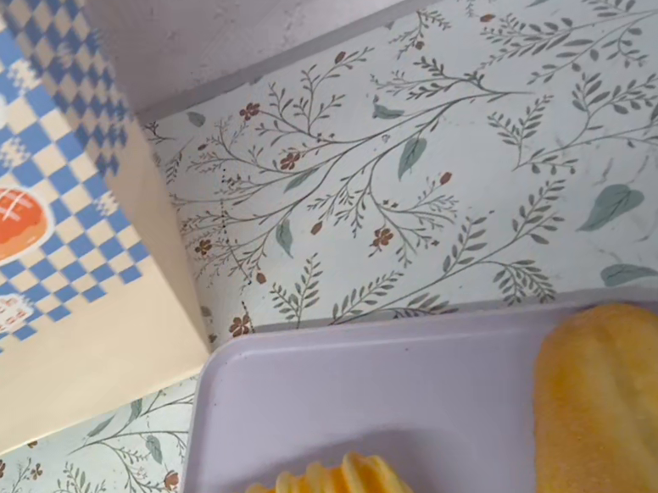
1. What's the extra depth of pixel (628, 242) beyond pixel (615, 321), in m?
0.060 m
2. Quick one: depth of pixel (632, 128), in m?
0.383 m
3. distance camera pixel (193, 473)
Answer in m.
0.341 m
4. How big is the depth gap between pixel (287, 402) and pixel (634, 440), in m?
0.104 m
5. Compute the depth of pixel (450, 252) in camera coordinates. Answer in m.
0.377 m
